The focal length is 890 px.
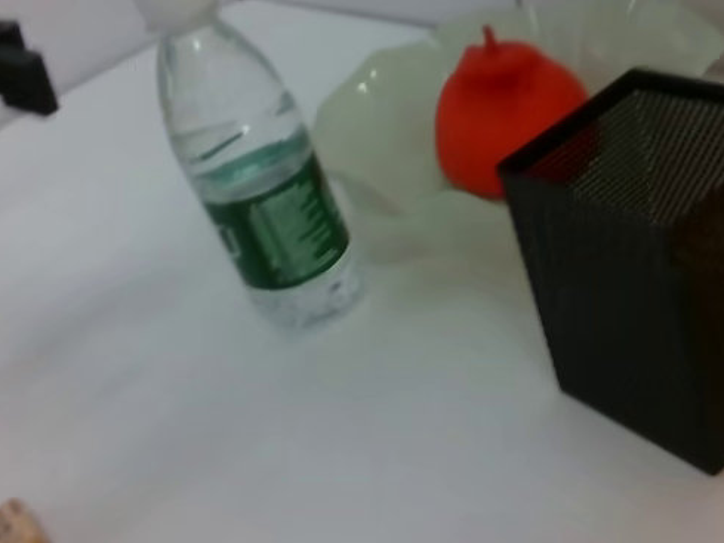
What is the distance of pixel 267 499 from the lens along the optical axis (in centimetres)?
36.7

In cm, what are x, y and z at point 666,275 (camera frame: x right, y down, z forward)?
(8.8, 0.1, 25.9)

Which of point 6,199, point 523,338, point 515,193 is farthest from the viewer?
point 6,199

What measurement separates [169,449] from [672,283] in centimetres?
24.5

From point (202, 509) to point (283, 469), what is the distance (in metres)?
0.037

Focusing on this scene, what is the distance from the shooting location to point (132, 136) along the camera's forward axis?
0.721m

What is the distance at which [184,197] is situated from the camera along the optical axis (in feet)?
1.992

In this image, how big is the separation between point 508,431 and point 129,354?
22.1 centimetres

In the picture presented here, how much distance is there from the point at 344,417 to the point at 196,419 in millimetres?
76

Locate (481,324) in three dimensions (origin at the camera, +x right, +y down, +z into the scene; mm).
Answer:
(55, 24, 408)

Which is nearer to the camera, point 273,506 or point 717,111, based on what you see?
point 717,111

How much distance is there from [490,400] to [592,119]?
12.3 centimetres

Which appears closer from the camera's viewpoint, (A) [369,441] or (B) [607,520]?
(B) [607,520]

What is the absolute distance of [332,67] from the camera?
27.78 inches

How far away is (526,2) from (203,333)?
32.0 centimetres

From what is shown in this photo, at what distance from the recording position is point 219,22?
0.378 metres

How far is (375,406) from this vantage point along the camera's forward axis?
389 millimetres

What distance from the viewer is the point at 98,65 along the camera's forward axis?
874mm

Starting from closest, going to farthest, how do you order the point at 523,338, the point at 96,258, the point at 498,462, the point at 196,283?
1. the point at 498,462
2. the point at 523,338
3. the point at 196,283
4. the point at 96,258

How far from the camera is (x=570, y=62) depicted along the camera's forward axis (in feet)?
1.717

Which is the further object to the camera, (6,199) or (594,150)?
(6,199)

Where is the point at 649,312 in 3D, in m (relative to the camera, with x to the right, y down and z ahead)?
(0.089, 0.013, 0.277)

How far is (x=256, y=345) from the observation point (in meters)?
0.450
